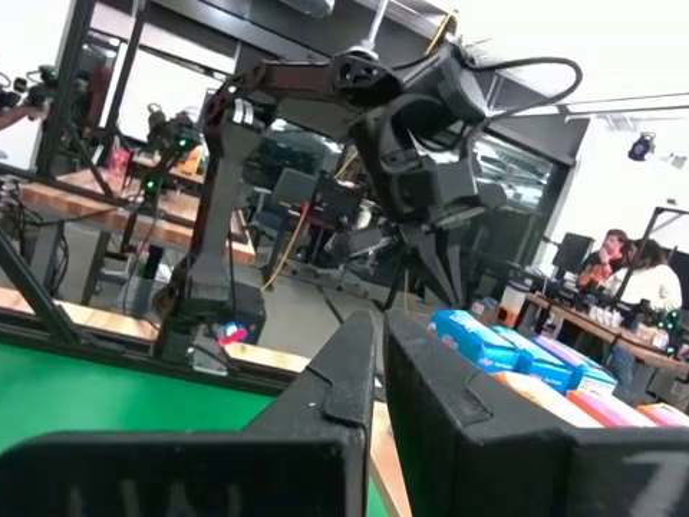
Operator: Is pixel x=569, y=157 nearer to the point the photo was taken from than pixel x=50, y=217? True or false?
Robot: False
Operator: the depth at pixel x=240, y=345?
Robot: 0.87 meters
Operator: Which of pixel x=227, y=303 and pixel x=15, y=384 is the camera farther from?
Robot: Pixel x=227, y=303
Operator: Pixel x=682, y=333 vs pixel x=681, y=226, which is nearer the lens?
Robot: Pixel x=682, y=333
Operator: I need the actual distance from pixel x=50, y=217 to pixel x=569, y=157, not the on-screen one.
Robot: 5.30 meters
